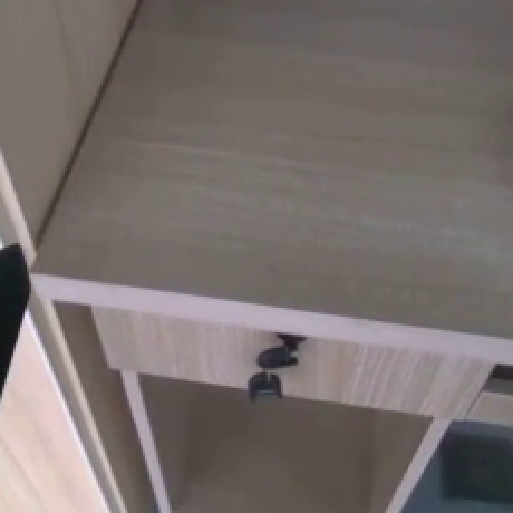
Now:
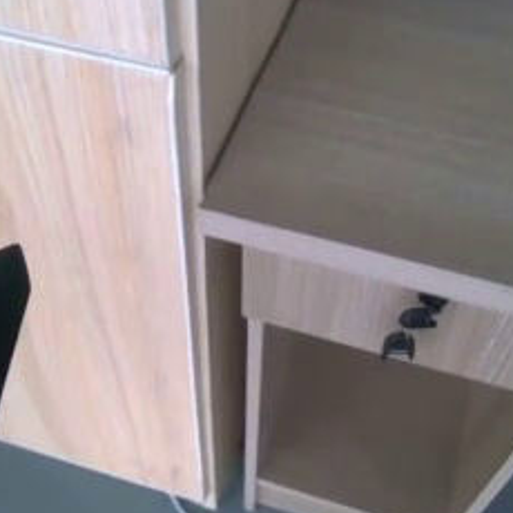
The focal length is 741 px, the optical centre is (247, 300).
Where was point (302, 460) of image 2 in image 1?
[217, 490]
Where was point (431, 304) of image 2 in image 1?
[289, 342]
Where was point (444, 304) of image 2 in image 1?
[302, 341]
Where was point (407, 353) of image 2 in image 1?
[273, 391]
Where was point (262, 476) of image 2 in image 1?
[178, 511]
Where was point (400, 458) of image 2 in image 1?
[316, 472]
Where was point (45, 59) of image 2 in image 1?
out of view
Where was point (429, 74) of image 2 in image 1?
[268, 97]
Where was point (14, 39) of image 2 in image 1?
out of view
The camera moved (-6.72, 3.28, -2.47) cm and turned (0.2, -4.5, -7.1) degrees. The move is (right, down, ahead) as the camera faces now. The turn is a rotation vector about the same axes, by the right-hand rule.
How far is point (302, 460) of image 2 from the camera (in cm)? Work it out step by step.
Same point in image 1: (217, 490)
Lens distortion: small
With the camera's turn undone = (217, 490) rotated by (-0.2, 4.5, 7.1) degrees = (252, 491)
Parallax in x = 252 - 302 = -50 px
Pixels from centre = 252 - 247 = 5 px
Depth = (focal length * move right - pixels from centre * move ahead) / parallax = (741 * (-6.72) - 5 * (-2.47)) / (-50) = (-4979.52 - (-12.35)) / (-50) = -4967.17 / (-50) = 99.3 cm
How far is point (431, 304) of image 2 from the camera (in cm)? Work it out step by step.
Same point in image 1: (289, 342)
Lens distortion: small
With the camera's turn undone = (289, 342) rotated by (-0.2, 4.5, 7.1) degrees = (342, 353)
Parallax in x = 342 - 431 = -89 px
Pixels from centre = 342 - 247 = 95 px
Depth = (focal length * move right - pixels from centre * move ahead) / parallax = (741 * (-6.72) - 95 * (-2.47)) / (-89) = (-4979.52 - (-234.65)) / (-89) = -4744.87 / (-89) = 53.3 cm
